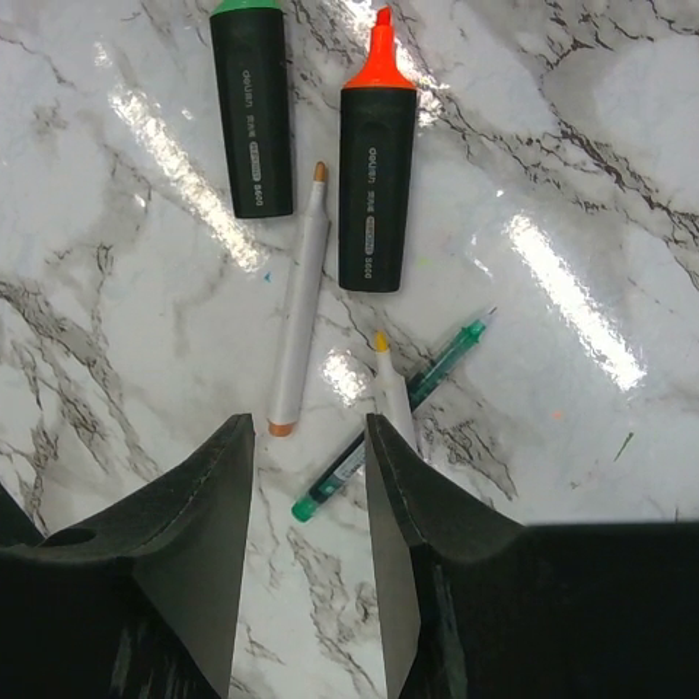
Moving forward 30mm along where it's aimed, does the hand stay short of the thin green pen? (Y/N)
Y
does the gripper need to shift right to line up with the green highlighter at pixel [248, 32]
(Y/N)
N
How distant is the orange highlighter at pixel [377, 101] from the gripper fingertips (mm)?
Something like 121mm.
Along the approach axis only, how far from the fingertips to the white pen barrel at pixel [300, 306] (mm)?
Approximately 80mm.
What lateral correction lines the TCP up with the white pen barrel at pixel [300, 306] (mm)?
From here, 6mm to the left.
